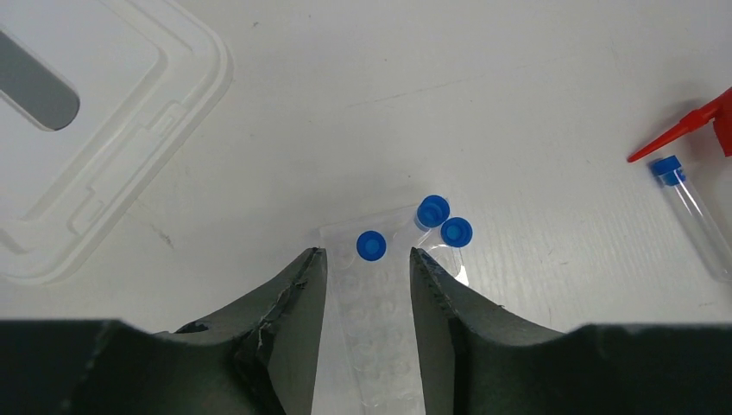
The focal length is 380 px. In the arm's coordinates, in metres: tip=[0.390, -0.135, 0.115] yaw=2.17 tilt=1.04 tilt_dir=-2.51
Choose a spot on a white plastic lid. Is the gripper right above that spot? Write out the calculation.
White plastic lid: at (130, 51)
Spot straight below the gripper: (369, 258)
Gap right in the picture ~ -0.173 m
Gap up in the picture ~ 0.146 m
Picture right, in the arm's axes = (cos(yaw), sin(yaw)) = (cos(2.17), sin(2.17)) = (-0.564, 0.826)
Picture up, in the arm's axes = (-sin(yaw), cos(yaw)) = (-0.826, -0.564)
Move = gap right * picture right + gap up * picture up = -0.173 * (-0.564, 0.826) + 0.146 * (-0.826, -0.564) = (-0.023, -0.225) m
Goal = tip + move = (0.390, -0.135) + (-0.023, -0.225) = (0.367, -0.360) m
Distance to move = sqrt((-0.023)**2 + (-0.225)**2) = 0.226 m
Lined up (within 0.02 m)? 0.226 >= 0.02, so no
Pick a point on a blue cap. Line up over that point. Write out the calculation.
Blue cap: at (372, 242)
Spot straight below the gripper: (369, 258)
Gap right in the picture ~ 0.002 m
Gap up in the picture ~ 0.006 m
Picture right, in the arm's axes = (cos(yaw), sin(yaw)) = (cos(2.17), sin(2.17)) = (-0.564, 0.826)
Picture up, in the arm's axes = (-sin(yaw), cos(yaw)) = (-0.826, -0.564)
Move = gap right * picture right + gap up * picture up = 0.002 * (-0.564, 0.826) + 0.006 * (-0.826, -0.564) = (-0.006, -0.002) m
Goal = tip + move = (0.390, -0.135) + (-0.006, -0.002) = (0.384, -0.137) m
Distance to move = sqrt((-0.006)**2 + (-0.002)**2) = 0.006 m
Lined up before the move (within 0.02 m)? 0.006 < 0.02, so yes
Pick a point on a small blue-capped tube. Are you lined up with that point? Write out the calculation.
Small blue-capped tube: at (687, 203)
Spot straight below the gripper: (369, 258)
Gap right in the picture ~ 0.197 m
Gap up in the picture ~ 0.037 m
Picture right, in the arm's axes = (cos(yaw), sin(yaw)) = (cos(2.17), sin(2.17)) = (-0.564, 0.826)
Picture up, in the arm's axes = (-sin(yaw), cos(yaw)) = (-0.826, -0.564)
Move = gap right * picture right + gap up * picture up = 0.197 * (-0.564, 0.826) + 0.037 * (-0.826, -0.564) = (-0.142, 0.142) m
Goal = tip + move = (0.390, -0.135) + (-0.142, 0.142) = (0.248, 0.007) m
Distance to move = sqrt((-0.142)**2 + 0.142**2) = 0.201 m
Lined up (within 0.02 m)? 0.201 >= 0.02, so no
